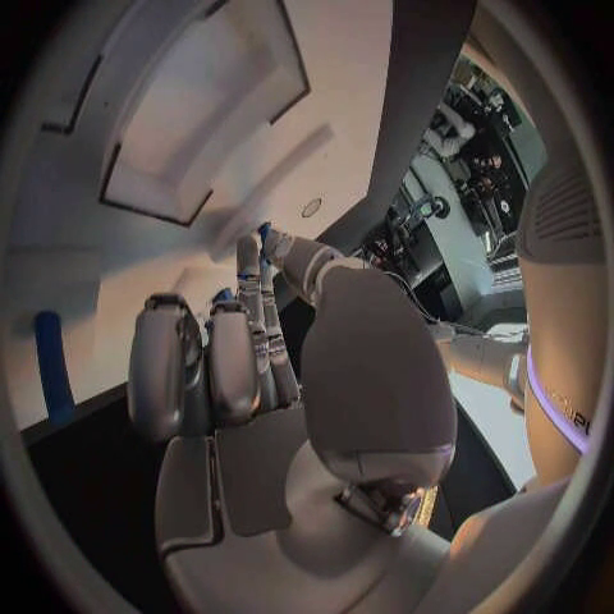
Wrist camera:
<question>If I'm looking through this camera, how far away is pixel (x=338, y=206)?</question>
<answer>Somewhere near 199 millimetres.</answer>
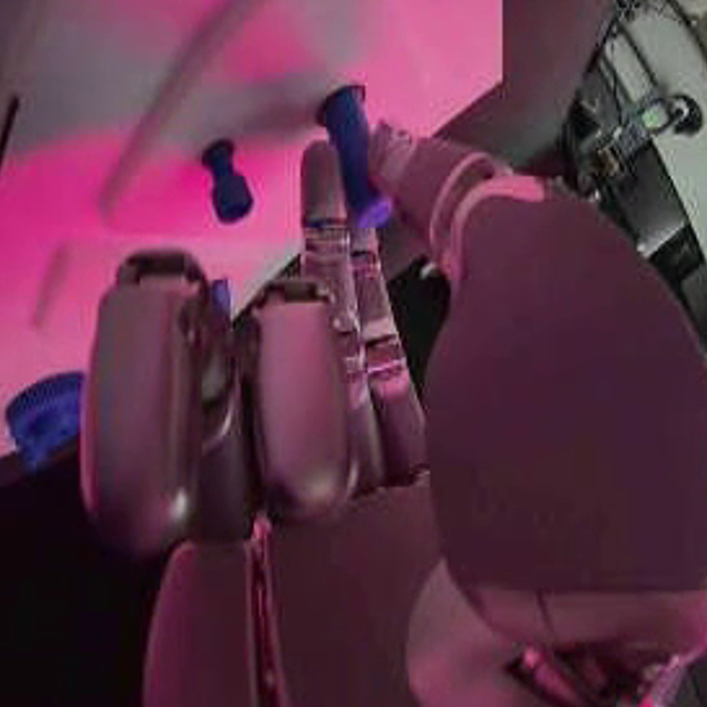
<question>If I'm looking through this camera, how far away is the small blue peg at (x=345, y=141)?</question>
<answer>Somewhere near 117 millimetres.</answer>
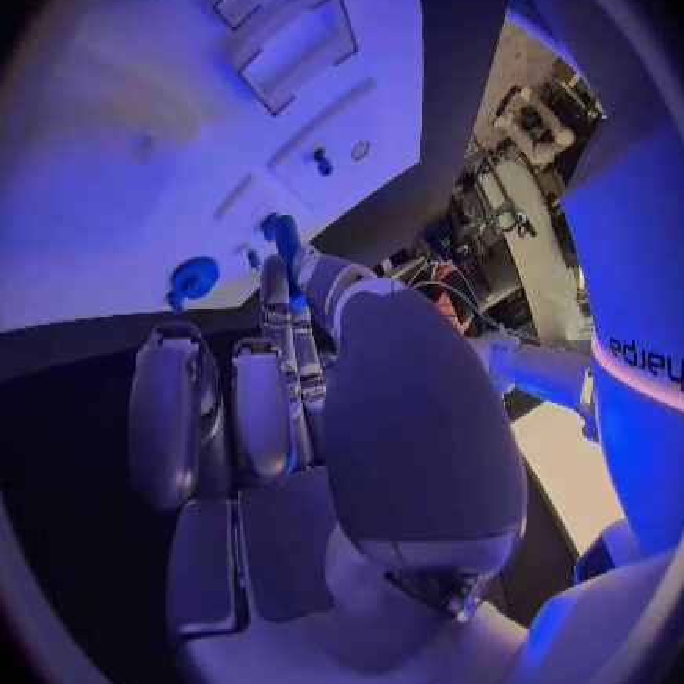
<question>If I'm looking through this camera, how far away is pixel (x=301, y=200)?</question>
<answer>Somewhere near 224 millimetres.</answer>
